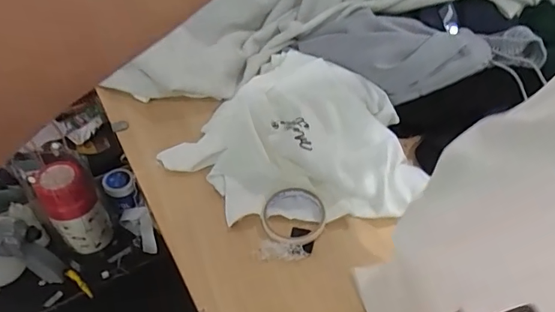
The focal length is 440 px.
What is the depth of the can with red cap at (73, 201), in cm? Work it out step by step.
Edges: (48, 163), (103, 249)
Actual span ≈ 20.3 cm
Span in pixels = sqrt((103 - 48)^2 + (249 - 163)^2) = 102 px
Depth = focal length * actual span / span in pixels = 440 * 20.3 / 102 = 87.6 cm
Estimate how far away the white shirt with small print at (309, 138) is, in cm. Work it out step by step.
Edges: (164, 167), (418, 167)
Actual span ≈ 37.4 cm
Span in pixels = 418 - 164 = 254 px
Depth = focal length * actual span / span in pixels = 440 * 37.4 / 254 = 64.8 cm
